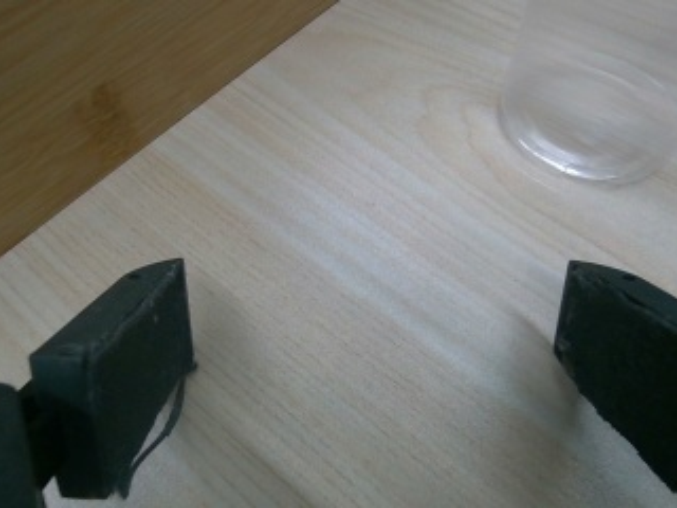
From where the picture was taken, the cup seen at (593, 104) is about 10.8 cm away.
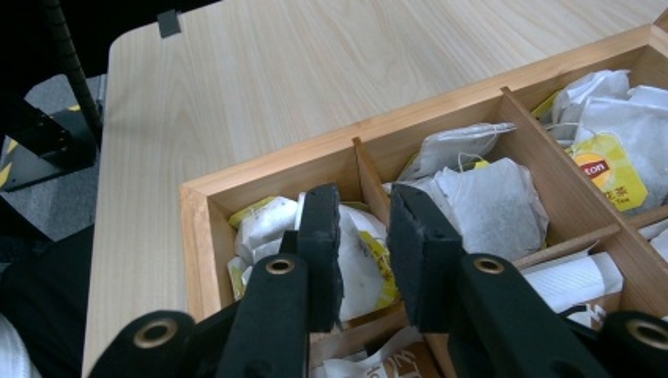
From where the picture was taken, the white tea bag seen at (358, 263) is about 10.8 cm away.
